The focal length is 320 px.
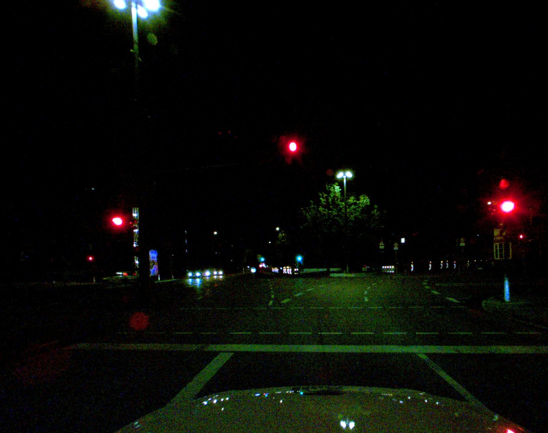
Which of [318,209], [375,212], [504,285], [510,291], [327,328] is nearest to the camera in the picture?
[327,328]

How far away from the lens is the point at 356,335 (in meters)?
6.39

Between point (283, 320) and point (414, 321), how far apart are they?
351 centimetres

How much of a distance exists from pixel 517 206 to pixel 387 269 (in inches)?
784

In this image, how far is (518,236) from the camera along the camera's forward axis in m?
26.6

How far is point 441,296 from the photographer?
12696 millimetres

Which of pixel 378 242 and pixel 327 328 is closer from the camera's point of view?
pixel 327 328

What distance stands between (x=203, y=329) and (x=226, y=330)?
2.10 feet

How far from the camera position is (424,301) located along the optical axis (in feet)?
37.4

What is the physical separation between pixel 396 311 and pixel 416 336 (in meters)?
3.56

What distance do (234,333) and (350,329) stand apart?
2.69 m

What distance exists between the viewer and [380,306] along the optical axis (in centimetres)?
1060

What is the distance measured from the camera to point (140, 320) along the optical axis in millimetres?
9673

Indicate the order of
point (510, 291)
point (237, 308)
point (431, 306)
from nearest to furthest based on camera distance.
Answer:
point (431, 306)
point (237, 308)
point (510, 291)

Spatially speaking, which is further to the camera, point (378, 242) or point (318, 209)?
point (378, 242)

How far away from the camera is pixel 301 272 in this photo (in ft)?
162

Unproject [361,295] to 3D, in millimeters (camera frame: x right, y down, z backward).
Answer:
(4130, 3645, -14512)

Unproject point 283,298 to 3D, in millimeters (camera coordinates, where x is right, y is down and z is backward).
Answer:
(441, 3740, -14691)

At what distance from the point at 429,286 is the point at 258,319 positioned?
12299 mm

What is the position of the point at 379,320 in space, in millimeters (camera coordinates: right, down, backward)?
(2794, 2698, -8042)

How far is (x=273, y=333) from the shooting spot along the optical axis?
701 cm

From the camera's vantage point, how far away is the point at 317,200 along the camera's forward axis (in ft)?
146

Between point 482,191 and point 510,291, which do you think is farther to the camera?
point 510,291
